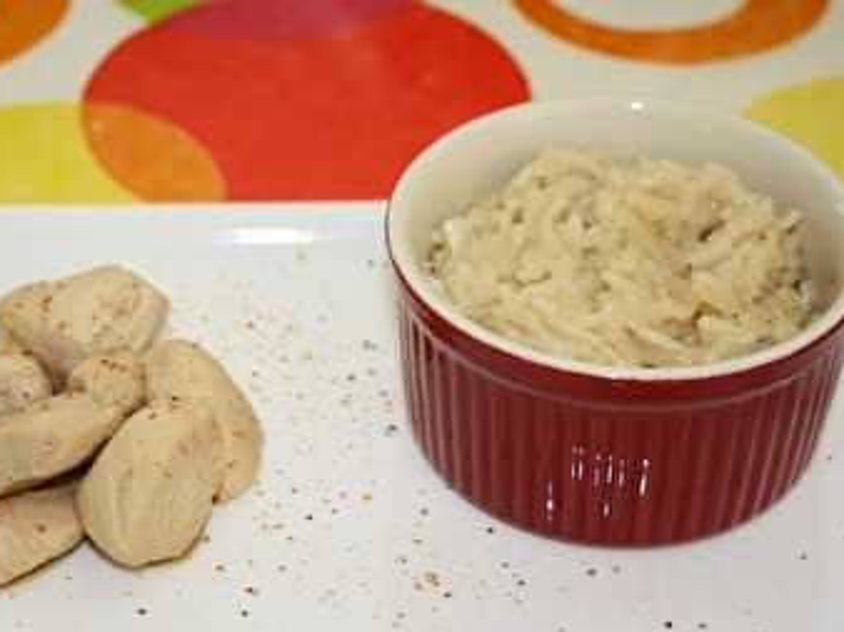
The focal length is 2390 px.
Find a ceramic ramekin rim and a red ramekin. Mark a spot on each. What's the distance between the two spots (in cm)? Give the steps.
Ceramic ramekin rim: at (640, 373), depth ≈ 44.2 cm
Red ramekin: at (603, 410), depth ≈ 45.0 cm
Offset across the image ≈ 0.9 cm
Depth offset = 45.0 − 44.2 = 0.8 cm
Distance = √(offset across the image² + depth offset²) = √(0.9² + 0.8²) = 1.2 cm
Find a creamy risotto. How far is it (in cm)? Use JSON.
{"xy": [628, 261], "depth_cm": 47.0}
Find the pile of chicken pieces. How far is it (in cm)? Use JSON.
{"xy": [83, 430], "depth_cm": 46.7}
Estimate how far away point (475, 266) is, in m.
0.48
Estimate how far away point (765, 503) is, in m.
0.48
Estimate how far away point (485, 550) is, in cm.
47.5
